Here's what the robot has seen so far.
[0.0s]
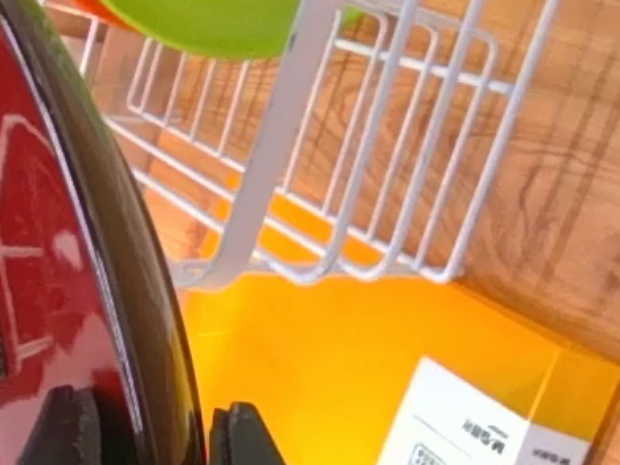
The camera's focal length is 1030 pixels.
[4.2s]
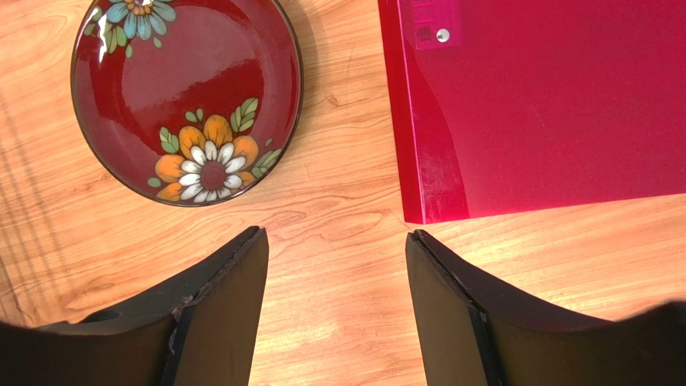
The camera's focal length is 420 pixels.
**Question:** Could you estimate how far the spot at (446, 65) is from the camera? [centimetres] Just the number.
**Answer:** 24.8

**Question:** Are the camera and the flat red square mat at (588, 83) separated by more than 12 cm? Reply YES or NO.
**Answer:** YES

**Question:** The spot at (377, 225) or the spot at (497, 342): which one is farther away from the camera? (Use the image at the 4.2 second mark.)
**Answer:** spot at (377, 225)

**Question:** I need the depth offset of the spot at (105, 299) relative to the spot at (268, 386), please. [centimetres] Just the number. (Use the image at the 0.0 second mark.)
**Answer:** -30.6

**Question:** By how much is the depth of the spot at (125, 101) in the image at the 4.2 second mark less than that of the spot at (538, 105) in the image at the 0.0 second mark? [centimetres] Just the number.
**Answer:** 6.9

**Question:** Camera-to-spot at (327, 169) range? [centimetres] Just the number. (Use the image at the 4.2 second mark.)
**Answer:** 27.8

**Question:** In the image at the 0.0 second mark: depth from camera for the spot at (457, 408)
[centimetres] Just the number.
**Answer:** 32.4

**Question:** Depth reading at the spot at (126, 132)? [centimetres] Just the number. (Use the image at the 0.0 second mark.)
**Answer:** 55.7

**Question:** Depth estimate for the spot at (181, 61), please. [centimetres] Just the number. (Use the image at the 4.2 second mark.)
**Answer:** 27.3

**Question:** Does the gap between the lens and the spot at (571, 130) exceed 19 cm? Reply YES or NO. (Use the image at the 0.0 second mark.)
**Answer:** YES

